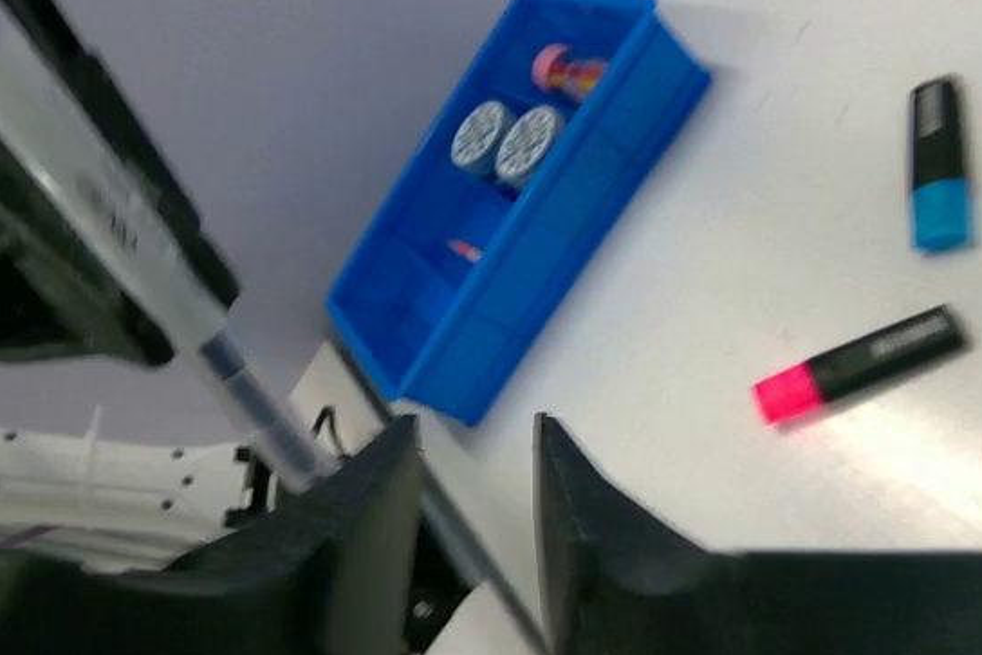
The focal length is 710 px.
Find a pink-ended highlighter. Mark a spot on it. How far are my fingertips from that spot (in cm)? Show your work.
Where the fingertips would meet: at (475, 432), depth: about 14.9 cm
Pink-ended highlighter: at (914, 341), depth: about 34.6 cm
Forward = object depth - fingertip depth = 34.6 - 14.9 = 19.7 cm
Right of the fingertips: about 20.8 cm
Down from the fingertips: about -1.9 cm
Straight-line distance = sqrt(forward^2 + right^2 + down^2) = sqrt(19.7^2 + 20.8^2 + (-1.9)^2) = 28.7 cm
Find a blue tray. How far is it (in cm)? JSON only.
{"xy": [470, 329], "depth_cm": 52.9}
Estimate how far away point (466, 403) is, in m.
0.560
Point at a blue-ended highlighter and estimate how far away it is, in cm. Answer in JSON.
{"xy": [943, 206], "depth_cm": 35.9}
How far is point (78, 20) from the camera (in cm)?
58.3
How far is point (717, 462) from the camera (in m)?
0.412
